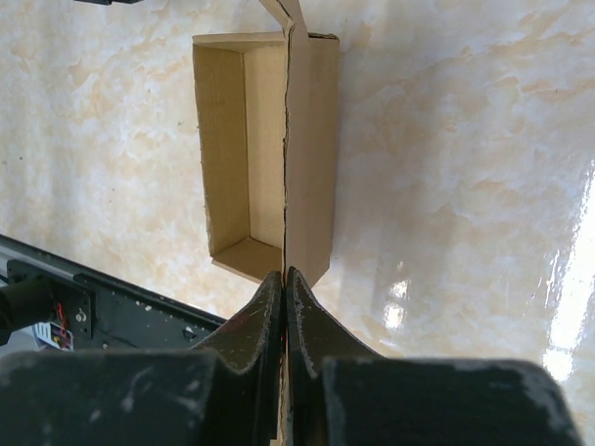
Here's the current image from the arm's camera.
**Question:** Say the depth of point x=15, y=311. (in metres) Roughly is fine. Just the number.
**Answer:** 0.49

**Question:** I want to know how far point x=354, y=244 is from the camera. (in metres) Roughly is fine. Just the number.
**Answer:** 0.33

**Question:** How far is point x=541, y=107 from point x=204, y=22? (in metres) Roughly is fine. Just the number.
**Answer:** 0.30

**Question:** Along the viewing direction, how far away is point x=161, y=262? (in metres) Roughly is fine. Just the number.
**Answer:** 0.44

**Question:** I want the depth gap: how far behind point x=541, y=107 is point x=228, y=313? (in metres) Roughly is fine. Just the number.
**Answer:** 0.15

**Question:** Please report the distance between the lens and point x=91, y=207. (in metres) Roughly is fine. Just the number.
**Answer:** 0.48

